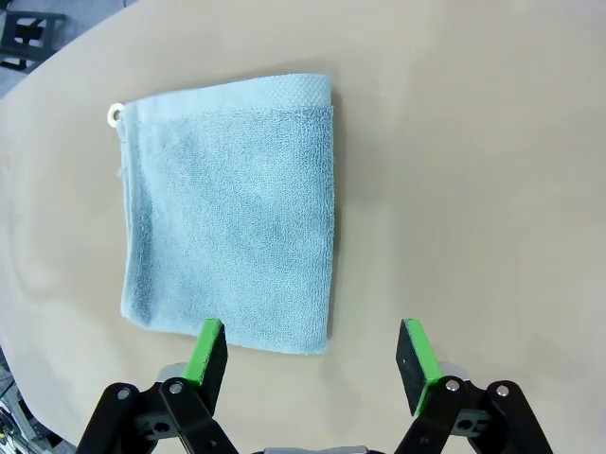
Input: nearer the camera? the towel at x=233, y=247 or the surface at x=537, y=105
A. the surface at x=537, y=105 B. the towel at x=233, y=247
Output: A
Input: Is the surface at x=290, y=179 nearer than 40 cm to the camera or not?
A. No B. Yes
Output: B
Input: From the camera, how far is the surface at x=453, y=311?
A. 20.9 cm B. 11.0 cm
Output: A
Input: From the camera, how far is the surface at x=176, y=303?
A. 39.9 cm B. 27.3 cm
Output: B
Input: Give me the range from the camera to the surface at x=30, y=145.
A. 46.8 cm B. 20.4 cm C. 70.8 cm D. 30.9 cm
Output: D
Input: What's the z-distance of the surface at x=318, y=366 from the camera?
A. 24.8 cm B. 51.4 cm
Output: A
